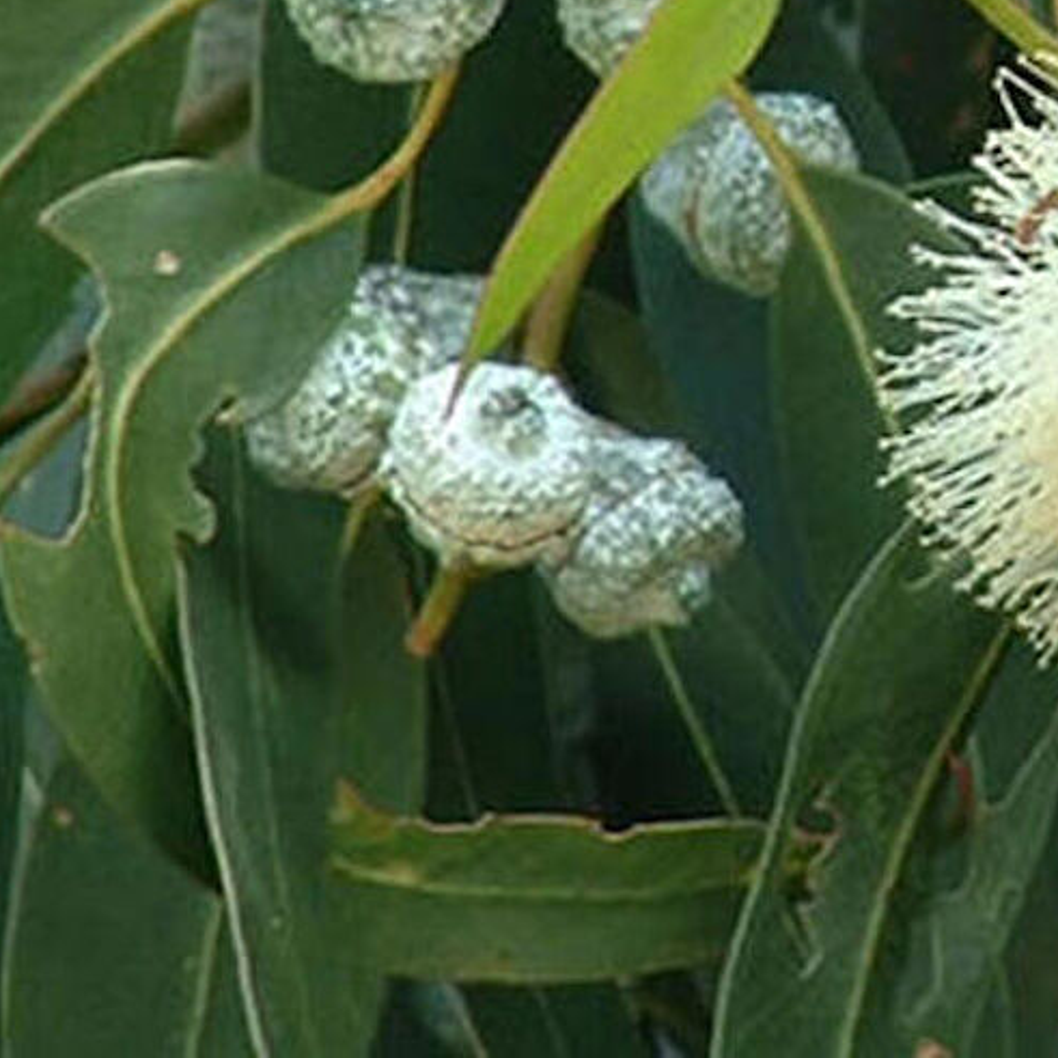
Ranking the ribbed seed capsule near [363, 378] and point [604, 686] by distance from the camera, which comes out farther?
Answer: point [604, 686]
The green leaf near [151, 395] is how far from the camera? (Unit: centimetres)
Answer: 55.9 centimetres from the camera.
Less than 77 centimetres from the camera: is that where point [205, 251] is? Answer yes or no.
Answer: yes
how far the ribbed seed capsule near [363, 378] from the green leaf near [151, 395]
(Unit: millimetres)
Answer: I'd say 15 millimetres.
